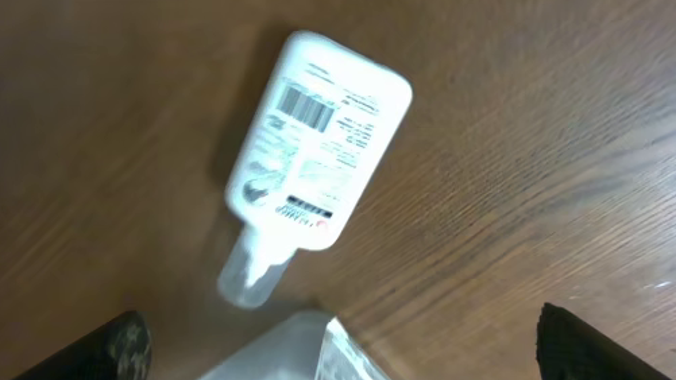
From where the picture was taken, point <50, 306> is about 0.291 metres away.
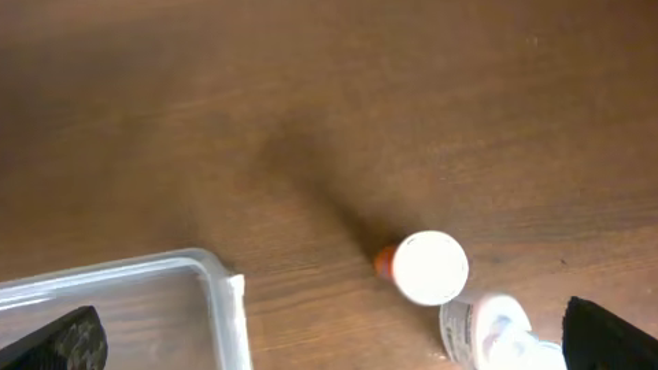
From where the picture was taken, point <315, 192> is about 0.361 metres away.
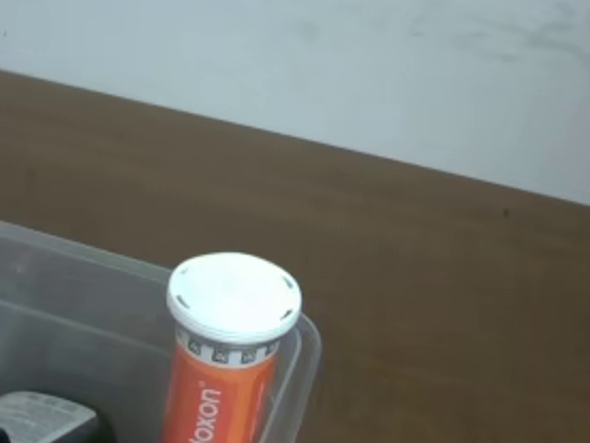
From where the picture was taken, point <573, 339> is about 0.431 metres away.
